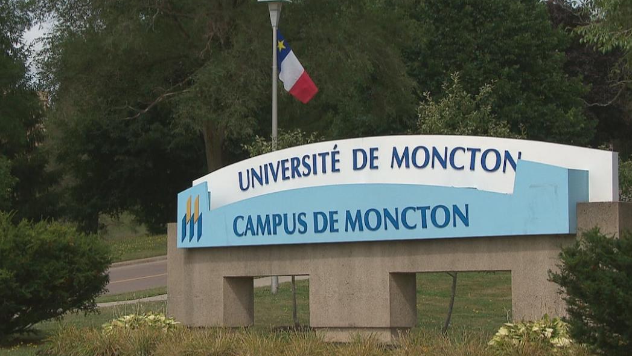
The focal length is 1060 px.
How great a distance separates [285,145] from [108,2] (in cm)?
1791

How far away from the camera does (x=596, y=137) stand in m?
57.7

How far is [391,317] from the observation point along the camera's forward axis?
48.6ft

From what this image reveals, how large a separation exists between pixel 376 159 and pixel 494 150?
177cm

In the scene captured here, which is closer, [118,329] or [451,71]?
[118,329]

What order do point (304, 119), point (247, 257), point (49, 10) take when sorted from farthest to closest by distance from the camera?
point (304, 119) → point (49, 10) → point (247, 257)

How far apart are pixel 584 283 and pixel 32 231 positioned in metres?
9.56

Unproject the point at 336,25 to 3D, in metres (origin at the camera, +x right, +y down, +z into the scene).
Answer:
(0.72, -5.38, 37.55)

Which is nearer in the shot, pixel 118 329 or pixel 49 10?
pixel 118 329

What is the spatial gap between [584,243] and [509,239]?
224 cm

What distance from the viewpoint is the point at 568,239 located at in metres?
13.4

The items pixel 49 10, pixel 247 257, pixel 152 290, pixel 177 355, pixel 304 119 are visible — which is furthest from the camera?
pixel 304 119

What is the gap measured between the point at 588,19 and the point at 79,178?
24105mm

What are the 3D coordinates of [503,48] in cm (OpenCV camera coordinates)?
(710, -490, 4047)

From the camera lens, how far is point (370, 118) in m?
41.9

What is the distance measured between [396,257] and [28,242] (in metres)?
6.06

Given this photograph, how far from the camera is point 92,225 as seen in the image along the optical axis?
157 ft

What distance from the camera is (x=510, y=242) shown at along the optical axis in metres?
13.8

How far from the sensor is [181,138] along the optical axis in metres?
43.9

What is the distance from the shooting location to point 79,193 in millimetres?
47848

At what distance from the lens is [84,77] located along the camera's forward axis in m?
38.9

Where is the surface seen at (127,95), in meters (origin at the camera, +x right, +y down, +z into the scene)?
(-7.18, -3.14, 40.44)
